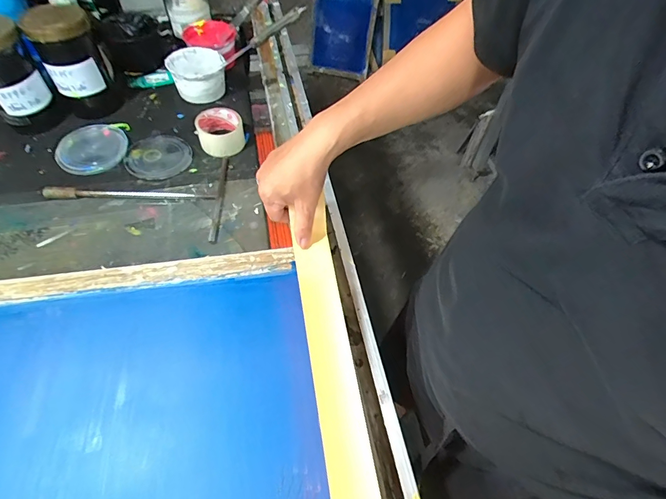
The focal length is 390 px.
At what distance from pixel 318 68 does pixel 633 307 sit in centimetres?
235.6

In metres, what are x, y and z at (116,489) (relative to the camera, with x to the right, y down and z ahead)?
(-0.209, 0.232, 0.377)

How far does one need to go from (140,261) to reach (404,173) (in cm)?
152.0

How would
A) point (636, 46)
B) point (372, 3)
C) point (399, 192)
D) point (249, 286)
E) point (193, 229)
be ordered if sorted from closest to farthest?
point (636, 46), point (249, 286), point (193, 229), point (399, 192), point (372, 3)

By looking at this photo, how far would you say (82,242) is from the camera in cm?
60.9

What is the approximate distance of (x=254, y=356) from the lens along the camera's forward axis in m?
0.463

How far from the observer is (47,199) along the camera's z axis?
2.130ft

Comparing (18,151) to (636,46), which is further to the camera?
(18,151)

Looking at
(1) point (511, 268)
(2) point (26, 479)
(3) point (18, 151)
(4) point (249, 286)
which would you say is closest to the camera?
(1) point (511, 268)

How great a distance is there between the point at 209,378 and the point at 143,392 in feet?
0.230

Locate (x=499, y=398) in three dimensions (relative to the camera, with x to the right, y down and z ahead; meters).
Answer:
(0.133, 0.118, 0.310)

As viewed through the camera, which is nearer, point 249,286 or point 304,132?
point 304,132

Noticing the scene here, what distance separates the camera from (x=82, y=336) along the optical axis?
0.461m

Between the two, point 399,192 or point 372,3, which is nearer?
point 399,192

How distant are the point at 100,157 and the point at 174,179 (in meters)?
0.159

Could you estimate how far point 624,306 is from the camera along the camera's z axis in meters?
0.204

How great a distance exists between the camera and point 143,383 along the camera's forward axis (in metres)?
0.436

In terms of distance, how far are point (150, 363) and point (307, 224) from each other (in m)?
0.246

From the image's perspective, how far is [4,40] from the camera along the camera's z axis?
606 millimetres

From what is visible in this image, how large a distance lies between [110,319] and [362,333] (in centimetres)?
31.5

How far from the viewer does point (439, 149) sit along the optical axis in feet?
6.626

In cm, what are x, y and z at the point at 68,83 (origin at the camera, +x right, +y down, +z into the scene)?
(-48.5, -30.4, 71.7)

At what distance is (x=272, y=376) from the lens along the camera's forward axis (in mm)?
449
